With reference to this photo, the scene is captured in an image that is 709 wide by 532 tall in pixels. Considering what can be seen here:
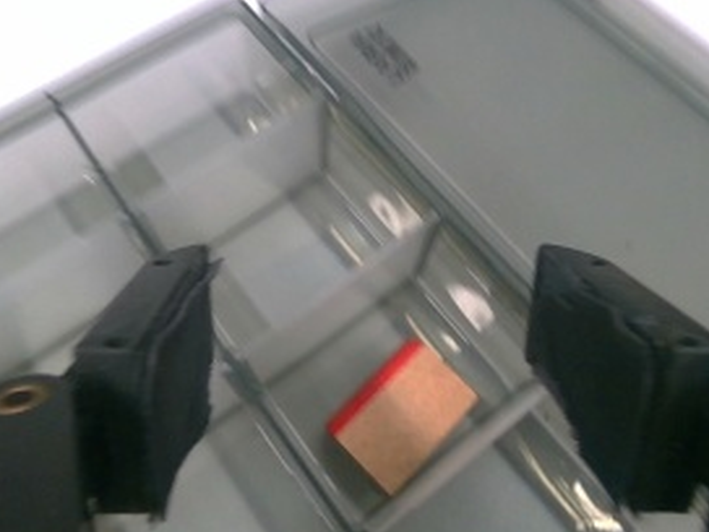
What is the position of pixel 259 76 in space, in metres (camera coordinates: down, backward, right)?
(-0.071, -0.207, -0.036)

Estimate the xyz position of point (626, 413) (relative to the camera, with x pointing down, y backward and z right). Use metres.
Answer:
(0.019, -0.075, 0.035)

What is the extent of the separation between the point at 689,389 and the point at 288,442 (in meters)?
0.12

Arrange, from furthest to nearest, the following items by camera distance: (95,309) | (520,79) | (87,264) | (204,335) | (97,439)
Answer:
(520,79) → (95,309) → (87,264) → (204,335) → (97,439)

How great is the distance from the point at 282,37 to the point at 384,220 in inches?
2.60

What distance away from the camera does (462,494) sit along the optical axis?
16.0 centimetres

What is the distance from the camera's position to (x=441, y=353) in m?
0.17

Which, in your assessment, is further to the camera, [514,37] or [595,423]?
[514,37]

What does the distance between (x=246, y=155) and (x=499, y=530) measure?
12.3cm

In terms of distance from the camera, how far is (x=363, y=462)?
0.14 metres

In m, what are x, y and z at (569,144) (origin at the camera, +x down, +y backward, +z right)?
(-0.043, -0.201, 0.075)

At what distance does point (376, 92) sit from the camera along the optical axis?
197mm

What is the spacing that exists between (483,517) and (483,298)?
0.06 metres

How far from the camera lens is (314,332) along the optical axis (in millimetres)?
160

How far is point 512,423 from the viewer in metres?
0.17

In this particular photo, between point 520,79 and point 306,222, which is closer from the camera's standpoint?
point 306,222

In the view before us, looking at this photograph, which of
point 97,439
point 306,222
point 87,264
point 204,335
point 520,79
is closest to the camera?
point 97,439

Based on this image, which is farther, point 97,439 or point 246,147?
point 246,147

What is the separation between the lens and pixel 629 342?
7.3cm

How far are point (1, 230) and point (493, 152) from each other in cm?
16.8

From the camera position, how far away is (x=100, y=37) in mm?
216

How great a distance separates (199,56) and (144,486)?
149 millimetres

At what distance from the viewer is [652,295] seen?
0.08 m
